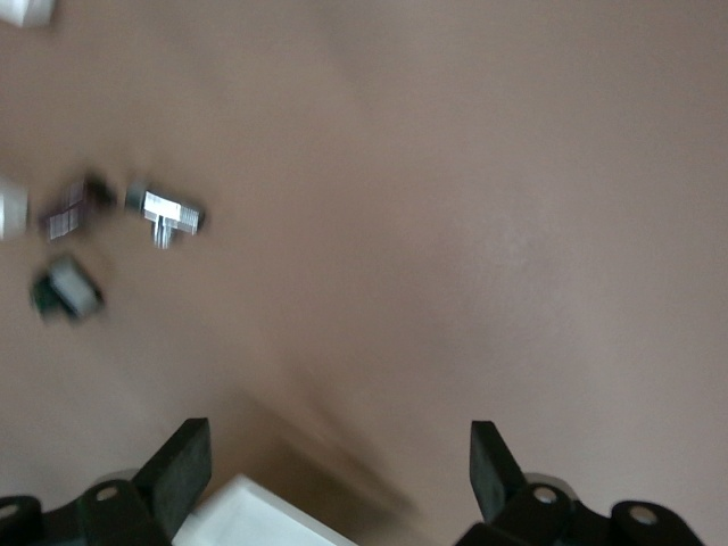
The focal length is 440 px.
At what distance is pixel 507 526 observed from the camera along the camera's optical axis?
0.307ft

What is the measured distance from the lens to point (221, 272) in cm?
38.3

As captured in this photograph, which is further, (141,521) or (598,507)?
(598,507)

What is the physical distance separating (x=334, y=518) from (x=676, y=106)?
516mm

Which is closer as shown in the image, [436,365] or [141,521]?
[141,521]

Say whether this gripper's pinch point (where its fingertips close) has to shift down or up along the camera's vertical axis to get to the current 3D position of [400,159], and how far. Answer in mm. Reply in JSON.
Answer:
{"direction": "up", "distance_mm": 149}

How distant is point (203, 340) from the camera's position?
419mm

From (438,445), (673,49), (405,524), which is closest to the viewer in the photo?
(673,49)

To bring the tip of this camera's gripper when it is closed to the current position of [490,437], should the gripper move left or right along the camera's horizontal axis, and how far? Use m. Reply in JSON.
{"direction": "right", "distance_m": 0.048}

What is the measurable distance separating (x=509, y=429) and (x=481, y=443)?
32.5 cm

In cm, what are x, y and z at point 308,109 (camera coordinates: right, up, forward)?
(-4.2, 12.1, 31.6)

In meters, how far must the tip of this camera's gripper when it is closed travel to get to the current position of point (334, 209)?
0.217

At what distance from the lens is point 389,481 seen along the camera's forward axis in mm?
477

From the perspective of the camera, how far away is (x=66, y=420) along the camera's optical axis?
49.0cm

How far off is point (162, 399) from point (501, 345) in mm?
347

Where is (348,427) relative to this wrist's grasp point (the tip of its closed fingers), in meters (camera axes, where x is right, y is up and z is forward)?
(-0.009, -0.090, 0.284)

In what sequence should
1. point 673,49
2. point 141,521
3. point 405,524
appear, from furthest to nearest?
point 405,524 > point 673,49 > point 141,521

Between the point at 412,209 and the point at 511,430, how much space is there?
242mm

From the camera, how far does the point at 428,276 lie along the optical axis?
1.193ft

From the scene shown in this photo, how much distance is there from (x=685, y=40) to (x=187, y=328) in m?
0.441

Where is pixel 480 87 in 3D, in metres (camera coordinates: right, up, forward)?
(0.077, 0.129, 0.297)

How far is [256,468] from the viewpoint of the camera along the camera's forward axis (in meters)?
0.491

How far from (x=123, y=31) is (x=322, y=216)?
0.621 feet

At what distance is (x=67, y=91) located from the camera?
1.079 feet

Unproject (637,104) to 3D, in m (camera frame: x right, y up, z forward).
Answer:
(0.180, 0.116, 0.291)

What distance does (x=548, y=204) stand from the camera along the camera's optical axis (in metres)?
0.327
